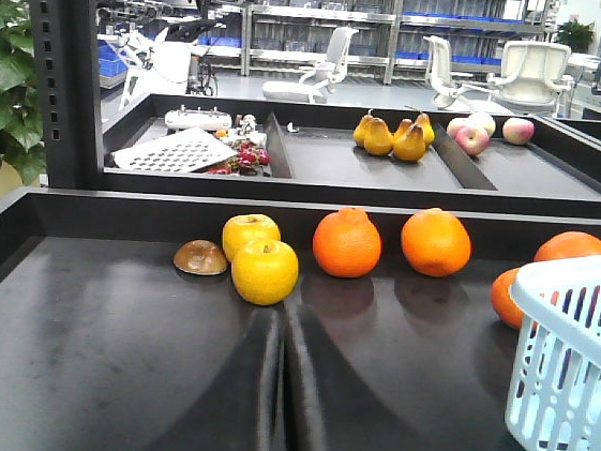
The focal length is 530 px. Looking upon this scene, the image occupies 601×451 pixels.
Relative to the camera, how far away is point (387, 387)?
0.542 m

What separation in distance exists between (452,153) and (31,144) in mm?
1411

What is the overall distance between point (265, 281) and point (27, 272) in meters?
0.303

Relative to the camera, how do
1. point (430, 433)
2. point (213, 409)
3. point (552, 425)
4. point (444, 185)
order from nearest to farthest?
point (213, 409) → point (552, 425) → point (430, 433) → point (444, 185)

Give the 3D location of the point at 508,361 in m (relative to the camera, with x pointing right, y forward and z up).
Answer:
(0.228, 0.604, -0.150)

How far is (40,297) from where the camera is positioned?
616 millimetres

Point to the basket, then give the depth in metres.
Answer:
(574, 373), 0.401 metres

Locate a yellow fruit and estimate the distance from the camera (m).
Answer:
(266, 271), 0.630 m

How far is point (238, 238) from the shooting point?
2.310 ft

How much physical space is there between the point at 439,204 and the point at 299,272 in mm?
306

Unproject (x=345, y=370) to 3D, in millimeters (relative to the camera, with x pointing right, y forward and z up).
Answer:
(7, 90, -24)

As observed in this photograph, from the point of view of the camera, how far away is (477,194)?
914mm

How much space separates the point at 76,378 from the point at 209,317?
0.163 m

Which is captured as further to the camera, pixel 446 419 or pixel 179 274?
pixel 179 274

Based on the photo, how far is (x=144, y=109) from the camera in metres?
1.369

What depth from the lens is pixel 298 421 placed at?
0.090 m

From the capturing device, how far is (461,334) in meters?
0.646

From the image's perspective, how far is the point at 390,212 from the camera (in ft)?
2.653

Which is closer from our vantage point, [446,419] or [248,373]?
[248,373]
